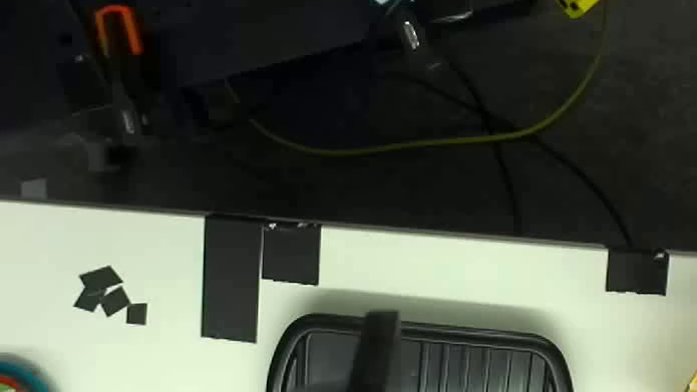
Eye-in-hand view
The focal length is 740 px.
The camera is fifty-nine centimetres above the table.
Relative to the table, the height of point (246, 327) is zero centimetres.
